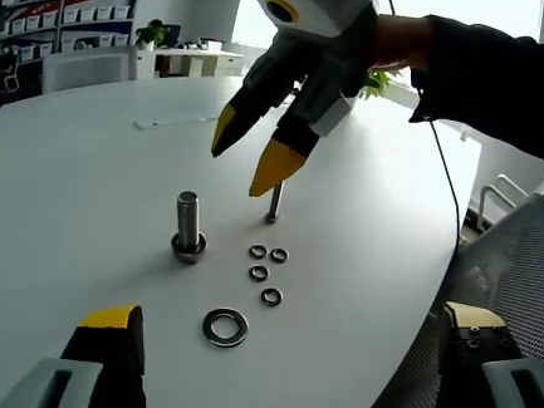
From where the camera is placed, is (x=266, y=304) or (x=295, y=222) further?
(x=295, y=222)

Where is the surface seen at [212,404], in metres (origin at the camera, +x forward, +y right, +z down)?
(0.142, -0.042, 0.138)

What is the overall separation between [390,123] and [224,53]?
2.83 meters

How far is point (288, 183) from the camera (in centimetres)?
41.6

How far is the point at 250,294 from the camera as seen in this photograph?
23.2 centimetres

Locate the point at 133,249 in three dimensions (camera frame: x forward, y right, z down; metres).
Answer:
(0.244, -0.141, 0.047)

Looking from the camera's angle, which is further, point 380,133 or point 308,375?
point 380,133

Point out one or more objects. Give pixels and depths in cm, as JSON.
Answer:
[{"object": "large bolt", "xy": [190, 227], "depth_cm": 23.1}, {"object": "small bolt", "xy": [272, 205], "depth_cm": 31.9}]

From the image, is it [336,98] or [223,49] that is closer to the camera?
[336,98]

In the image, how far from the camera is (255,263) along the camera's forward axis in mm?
266

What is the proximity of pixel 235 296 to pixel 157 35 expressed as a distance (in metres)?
3.28

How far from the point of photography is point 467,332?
0.07 m

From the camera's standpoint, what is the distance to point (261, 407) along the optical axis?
0.15 meters

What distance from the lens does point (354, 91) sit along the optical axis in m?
0.18

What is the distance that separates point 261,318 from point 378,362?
0.361 feet

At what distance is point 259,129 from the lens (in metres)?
0.61

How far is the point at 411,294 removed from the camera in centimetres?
25.8

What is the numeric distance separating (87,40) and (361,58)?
4667 mm
